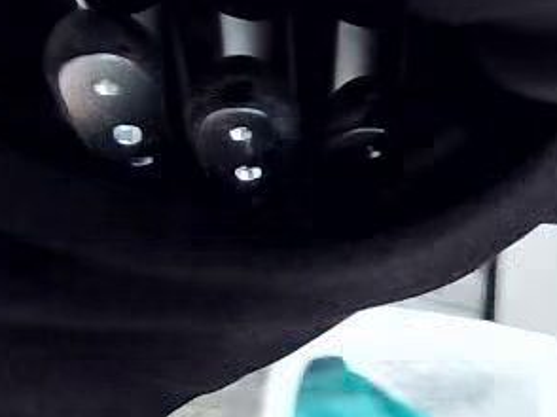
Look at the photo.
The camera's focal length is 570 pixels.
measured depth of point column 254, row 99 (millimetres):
80
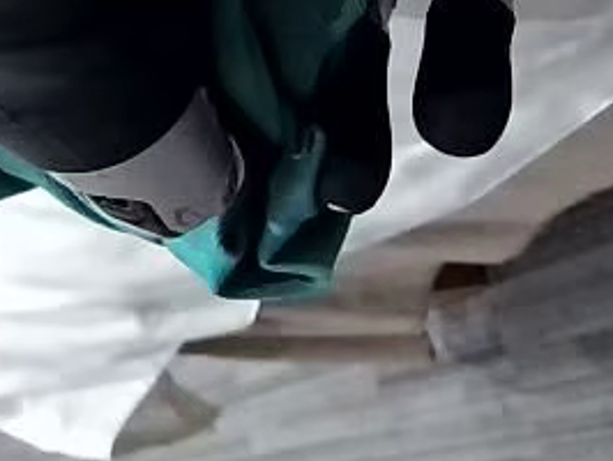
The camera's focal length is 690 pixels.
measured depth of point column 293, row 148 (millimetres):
92
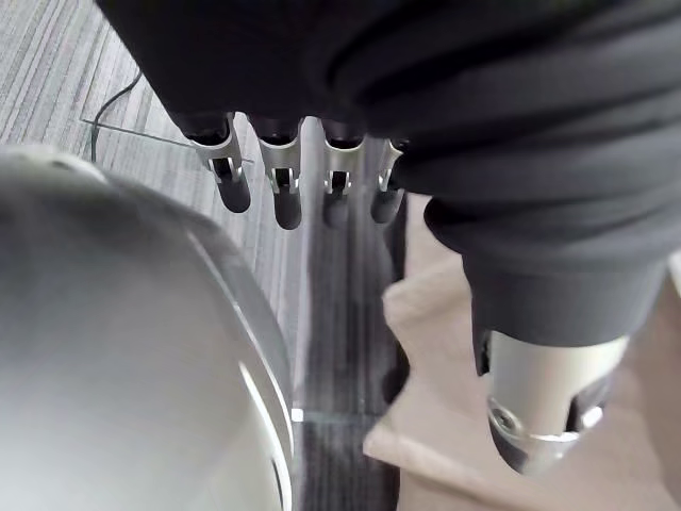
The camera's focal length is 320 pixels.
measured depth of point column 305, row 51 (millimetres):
61
